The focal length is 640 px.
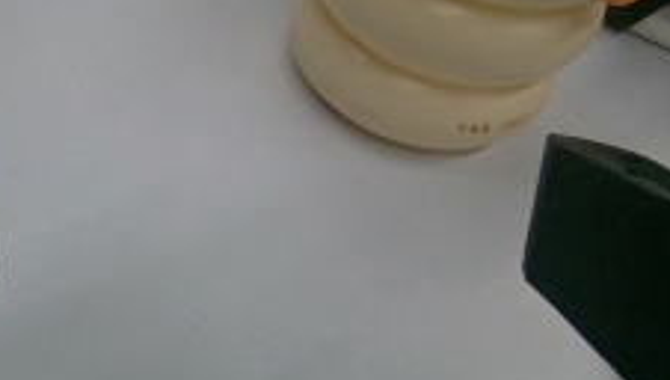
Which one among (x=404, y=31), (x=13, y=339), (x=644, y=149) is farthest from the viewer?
(x=644, y=149)

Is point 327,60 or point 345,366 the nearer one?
point 345,366

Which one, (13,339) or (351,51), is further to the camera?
(351,51)

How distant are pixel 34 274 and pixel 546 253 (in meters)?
0.13

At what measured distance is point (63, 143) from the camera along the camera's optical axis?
0.20 meters

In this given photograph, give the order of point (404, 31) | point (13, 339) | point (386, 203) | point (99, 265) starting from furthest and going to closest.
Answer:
1. point (386, 203)
2. point (404, 31)
3. point (99, 265)
4. point (13, 339)

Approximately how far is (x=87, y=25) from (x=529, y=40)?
0.16m

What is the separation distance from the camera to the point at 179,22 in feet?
0.83

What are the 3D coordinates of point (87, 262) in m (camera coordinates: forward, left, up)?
(0.178, 0.072, -0.021)

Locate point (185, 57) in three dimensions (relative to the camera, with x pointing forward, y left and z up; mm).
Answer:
(242, 58, 51)

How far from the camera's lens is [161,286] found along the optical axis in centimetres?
18.1

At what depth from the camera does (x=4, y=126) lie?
0.20 meters

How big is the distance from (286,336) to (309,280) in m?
0.02

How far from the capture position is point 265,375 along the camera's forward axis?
17.6 centimetres

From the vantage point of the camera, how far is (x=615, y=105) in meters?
0.30

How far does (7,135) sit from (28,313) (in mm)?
66

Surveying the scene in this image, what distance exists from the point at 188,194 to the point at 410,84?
3.21 inches

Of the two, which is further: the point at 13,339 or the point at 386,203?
the point at 386,203

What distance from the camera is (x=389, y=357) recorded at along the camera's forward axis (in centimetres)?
19.1

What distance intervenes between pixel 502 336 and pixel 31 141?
0.16 m

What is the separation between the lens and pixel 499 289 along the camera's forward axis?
0.22m

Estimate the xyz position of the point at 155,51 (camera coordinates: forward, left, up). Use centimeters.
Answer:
(24.0, 6.9, 5.4)

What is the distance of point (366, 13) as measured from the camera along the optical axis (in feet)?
0.68
